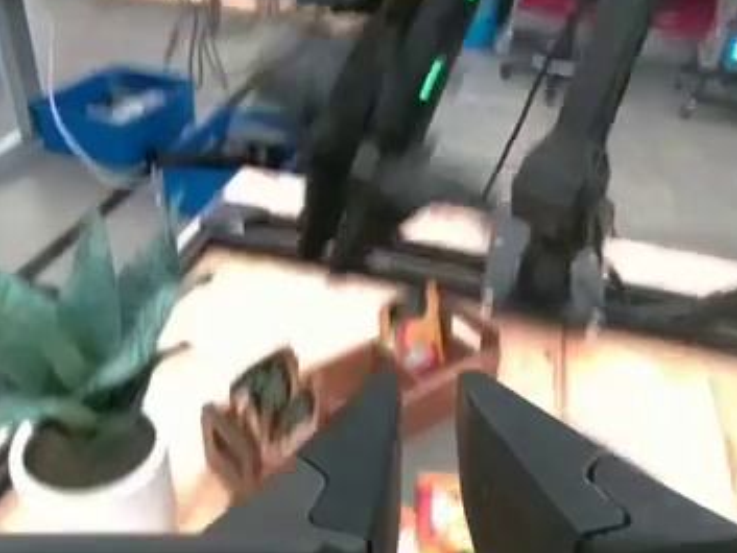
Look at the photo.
Left or right: where is the white pot located at (128, 508) relative to the jaws?

Left

10 cm forward along the gripper axis — would that still leave it short of the white pot located at (128, 508)?

Yes

What's the image-vertical offset of the white pot located at (128, 508) from the gripper's line in the wrist camera? Roughly is fine.

Down: 21 cm

